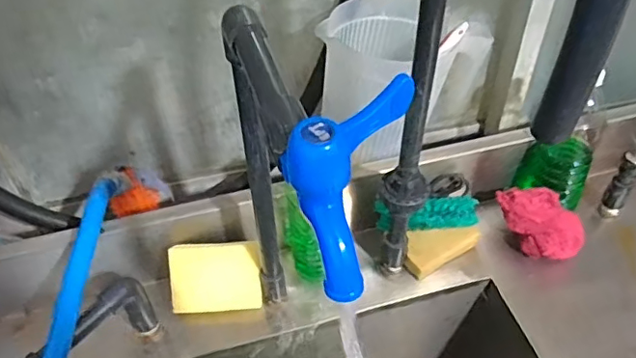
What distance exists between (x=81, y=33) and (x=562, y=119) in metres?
0.514

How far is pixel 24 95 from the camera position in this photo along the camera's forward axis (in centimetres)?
62.9

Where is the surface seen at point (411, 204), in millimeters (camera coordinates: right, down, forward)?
(97, 27, 563)

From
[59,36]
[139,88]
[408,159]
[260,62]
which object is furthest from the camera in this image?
[139,88]

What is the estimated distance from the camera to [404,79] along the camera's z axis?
0.253 m

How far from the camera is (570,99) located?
0.824 ft

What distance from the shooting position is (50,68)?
61.7 cm

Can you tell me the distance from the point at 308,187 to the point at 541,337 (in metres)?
0.463

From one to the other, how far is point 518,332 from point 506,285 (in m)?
0.060

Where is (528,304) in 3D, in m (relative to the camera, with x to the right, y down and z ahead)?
(0.249, 0.149, 0.632)

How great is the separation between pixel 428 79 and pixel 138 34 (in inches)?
12.98

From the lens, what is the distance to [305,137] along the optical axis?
240 mm

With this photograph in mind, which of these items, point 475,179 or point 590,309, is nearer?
point 590,309

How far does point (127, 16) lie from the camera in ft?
1.968

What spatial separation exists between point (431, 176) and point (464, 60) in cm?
14.7

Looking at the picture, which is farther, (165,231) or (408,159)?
(165,231)

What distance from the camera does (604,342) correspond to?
0.577 m

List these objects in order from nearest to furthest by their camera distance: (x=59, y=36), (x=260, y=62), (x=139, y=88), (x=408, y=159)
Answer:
(x=260, y=62) < (x=408, y=159) < (x=59, y=36) < (x=139, y=88)

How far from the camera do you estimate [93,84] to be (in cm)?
64.3

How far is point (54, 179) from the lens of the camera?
2.319 ft

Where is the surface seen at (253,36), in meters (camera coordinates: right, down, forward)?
(-0.043, -0.094, 0.375)

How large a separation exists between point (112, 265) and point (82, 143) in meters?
0.160
